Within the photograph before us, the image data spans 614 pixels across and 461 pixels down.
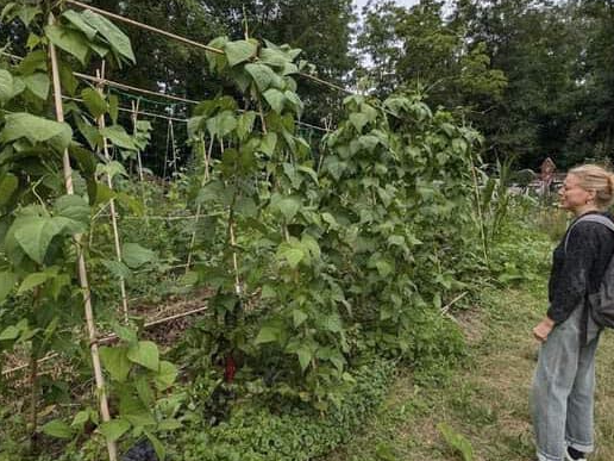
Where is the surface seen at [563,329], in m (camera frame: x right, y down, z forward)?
(1.09, 0.41, 1.66)

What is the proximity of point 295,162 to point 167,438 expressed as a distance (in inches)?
53.8

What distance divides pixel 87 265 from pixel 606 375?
3183 millimetres

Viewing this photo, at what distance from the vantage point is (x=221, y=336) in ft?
6.65

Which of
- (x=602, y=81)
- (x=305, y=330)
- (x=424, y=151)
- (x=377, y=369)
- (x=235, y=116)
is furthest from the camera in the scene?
(x=602, y=81)

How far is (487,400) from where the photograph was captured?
96.5 inches

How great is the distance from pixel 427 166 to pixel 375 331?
139cm

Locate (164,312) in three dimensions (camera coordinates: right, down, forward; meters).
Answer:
(-1.08, 0.62, 3.23)

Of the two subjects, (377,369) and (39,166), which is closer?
(39,166)

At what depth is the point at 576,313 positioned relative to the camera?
64.4 inches

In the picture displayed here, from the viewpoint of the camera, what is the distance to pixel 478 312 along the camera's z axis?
358 centimetres

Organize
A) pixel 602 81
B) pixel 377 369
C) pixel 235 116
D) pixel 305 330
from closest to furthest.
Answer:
1. pixel 235 116
2. pixel 305 330
3. pixel 377 369
4. pixel 602 81

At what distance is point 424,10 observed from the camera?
21.3 m

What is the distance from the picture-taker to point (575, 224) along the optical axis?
5.26 feet

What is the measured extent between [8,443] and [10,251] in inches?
45.0

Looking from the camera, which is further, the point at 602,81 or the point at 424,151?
the point at 602,81

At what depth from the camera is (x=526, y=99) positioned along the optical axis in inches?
858

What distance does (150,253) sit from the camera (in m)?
1.24

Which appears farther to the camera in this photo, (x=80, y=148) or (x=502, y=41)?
(x=502, y=41)

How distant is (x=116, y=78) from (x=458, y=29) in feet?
61.1

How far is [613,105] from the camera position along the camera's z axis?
63.4 feet

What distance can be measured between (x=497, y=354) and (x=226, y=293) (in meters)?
2.16

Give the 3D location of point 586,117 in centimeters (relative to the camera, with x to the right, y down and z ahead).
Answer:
(1534, -623, 2061)
